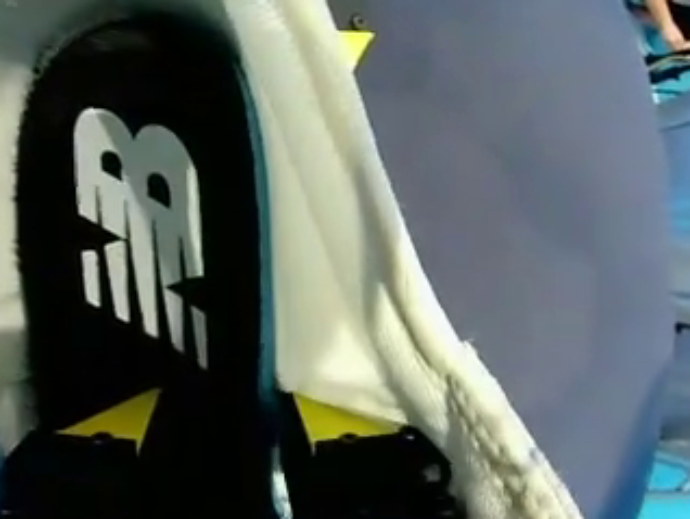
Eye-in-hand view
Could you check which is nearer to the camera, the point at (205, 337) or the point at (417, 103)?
The point at (205, 337)
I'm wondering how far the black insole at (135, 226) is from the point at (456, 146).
5.0 inches
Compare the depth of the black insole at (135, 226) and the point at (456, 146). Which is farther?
The point at (456, 146)
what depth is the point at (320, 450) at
3.2 inches
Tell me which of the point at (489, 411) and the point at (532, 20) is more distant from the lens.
The point at (532, 20)
